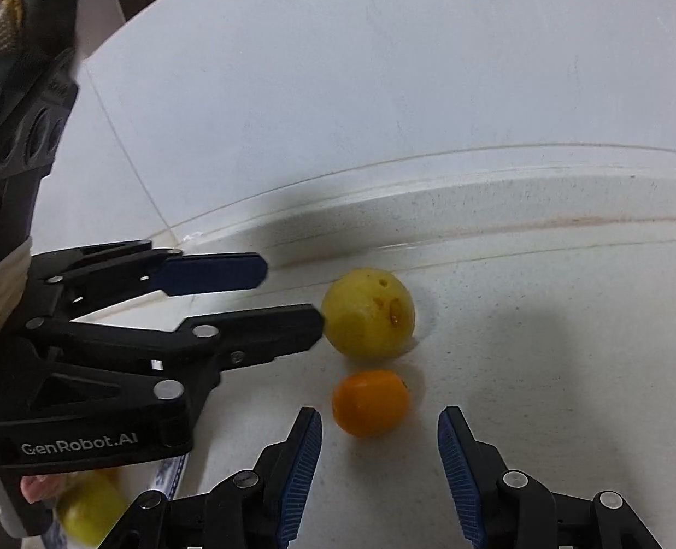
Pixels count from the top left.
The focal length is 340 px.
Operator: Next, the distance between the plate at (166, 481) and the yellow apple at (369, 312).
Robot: 5.8 in
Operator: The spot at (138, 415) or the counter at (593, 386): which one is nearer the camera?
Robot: the spot at (138, 415)
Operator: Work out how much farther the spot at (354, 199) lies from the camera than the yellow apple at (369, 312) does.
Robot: 3.3 in
